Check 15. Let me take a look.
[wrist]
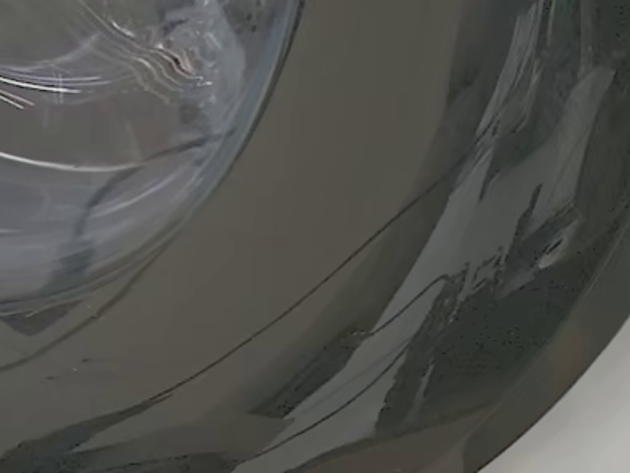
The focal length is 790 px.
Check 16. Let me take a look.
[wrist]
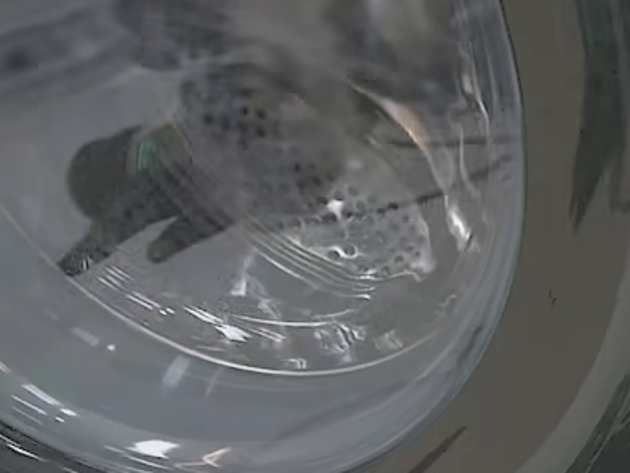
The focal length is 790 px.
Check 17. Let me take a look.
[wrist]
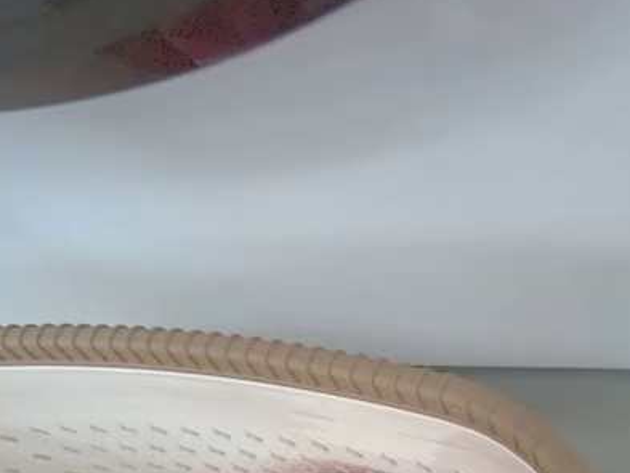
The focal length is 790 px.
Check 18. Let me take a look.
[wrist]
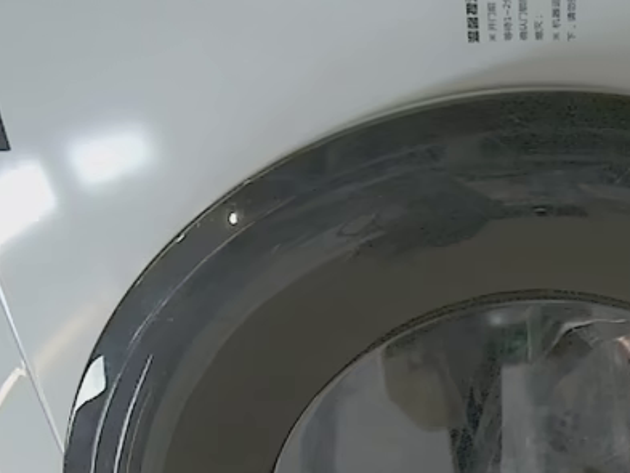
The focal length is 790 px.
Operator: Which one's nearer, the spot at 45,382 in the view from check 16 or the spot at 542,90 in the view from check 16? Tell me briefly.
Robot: The spot at 542,90 in the view from check 16 is closer to the camera.
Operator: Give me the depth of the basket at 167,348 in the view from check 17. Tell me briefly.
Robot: Roughly 22.7 cm from the viewpoint.
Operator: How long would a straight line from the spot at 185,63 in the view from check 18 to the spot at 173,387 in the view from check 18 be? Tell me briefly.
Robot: My estimate is 13.8 cm.
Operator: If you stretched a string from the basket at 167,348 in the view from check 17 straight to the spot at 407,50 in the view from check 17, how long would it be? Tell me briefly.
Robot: Roughly 11.0 cm.
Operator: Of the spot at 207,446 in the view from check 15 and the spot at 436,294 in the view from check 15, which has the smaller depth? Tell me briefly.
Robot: The spot at 436,294 in the view from check 15, I think.
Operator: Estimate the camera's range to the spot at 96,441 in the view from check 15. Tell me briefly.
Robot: 24.7 cm from the camera.
